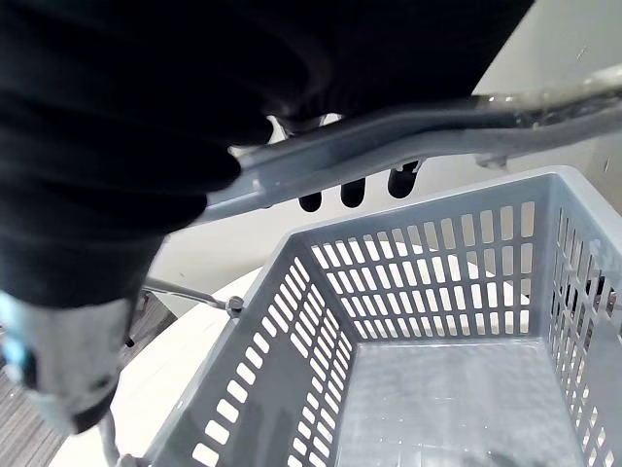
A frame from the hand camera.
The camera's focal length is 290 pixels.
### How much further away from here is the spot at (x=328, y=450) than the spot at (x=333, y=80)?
~23 cm

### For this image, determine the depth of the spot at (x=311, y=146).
~9 cm

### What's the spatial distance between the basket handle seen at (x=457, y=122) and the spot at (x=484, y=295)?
~29 cm

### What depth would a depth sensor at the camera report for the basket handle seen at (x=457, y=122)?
~7 cm

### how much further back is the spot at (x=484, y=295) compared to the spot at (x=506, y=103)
~23 cm

